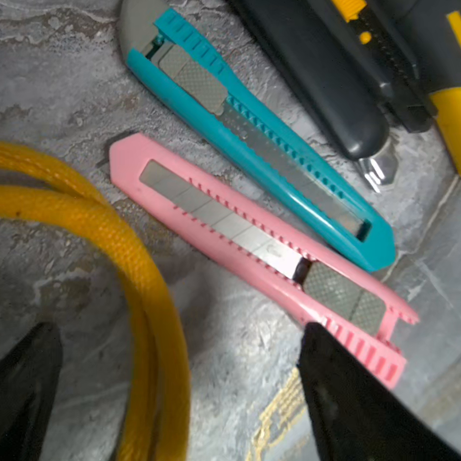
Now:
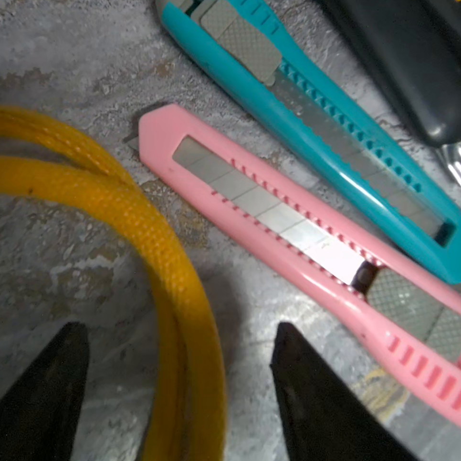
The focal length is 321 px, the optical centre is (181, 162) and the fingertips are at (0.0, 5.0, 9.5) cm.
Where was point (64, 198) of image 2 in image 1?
[46, 218]
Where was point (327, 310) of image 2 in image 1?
[274, 301]
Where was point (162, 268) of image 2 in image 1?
[132, 272]
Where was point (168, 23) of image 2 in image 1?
[132, 64]
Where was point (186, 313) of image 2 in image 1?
[154, 309]
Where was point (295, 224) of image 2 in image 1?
[244, 230]
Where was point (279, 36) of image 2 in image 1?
[225, 75]
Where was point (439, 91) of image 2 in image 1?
[355, 115]
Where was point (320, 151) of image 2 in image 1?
[262, 168]
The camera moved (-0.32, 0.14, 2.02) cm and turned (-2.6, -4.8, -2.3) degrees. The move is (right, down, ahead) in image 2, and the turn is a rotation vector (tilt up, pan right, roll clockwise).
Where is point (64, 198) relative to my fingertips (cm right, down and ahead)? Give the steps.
In image 1: (46, 218)
Lens distortion: small
With the camera's turn undone = (46, 218) rotated by (2.6, 4.8, 2.3) degrees = (76, 197)
Disparity in x = 76 - 64 = 12 px
Pixels from centre = 76 - 181 = -105 px
Depth = (focal length * move right - pixels from centre * move ahead) / disparity = (321 * (-0.32) - (-105) * 2.02) / 12 = (-102.72 - (-212.1)) / 12 = 109.38 / 12 = 9.1 cm
Right of the camera = (x - centre x) * depth / focal length = (64 - 181) * 9.1 / 321 = -3.3 cm
Down from the camera = (y - centre y) * depth / focal length = (198 - 162) * 9.1 / 321 = 1.0 cm
From the fingertips = (right, down, depth) - fingertips = (-3.3, 1.0, 9.1) - (0.0, 5.0, 9.5) = (-3.3, -4.0, -0.4) cm
Would the fingertips close on that exact spot? no
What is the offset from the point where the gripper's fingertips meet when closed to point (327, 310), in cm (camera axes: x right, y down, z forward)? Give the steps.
In image 1: (274, 301)
Lens distortion: small
With the camera's turn undone = (274, 301) rotated by (2.6, 4.8, 2.3) degrees = (296, 292)
Disparity in x = 296 - 327 = -31 px
Pixels from centre = 296 - 181 = 115 px
Depth = (focal length * move right - pixels from centre * move ahead) / disparity = (321 * (-0.32) - 115 * 2.02) / (-31) = (-102.72 - 232.3) / (-31) = -335.02 / (-31) = 10.8 cm
Right of the camera ≈ 4.9 cm
Down from the camera ≈ 4.7 cm
From the fingertips = (right, down, depth) - fingertips = (4.9, 4.7, 10.8) - (0.0, 5.0, 9.5) = (4.9, -0.3, 1.3) cm
Would the fingertips close on that exact spot? maybe
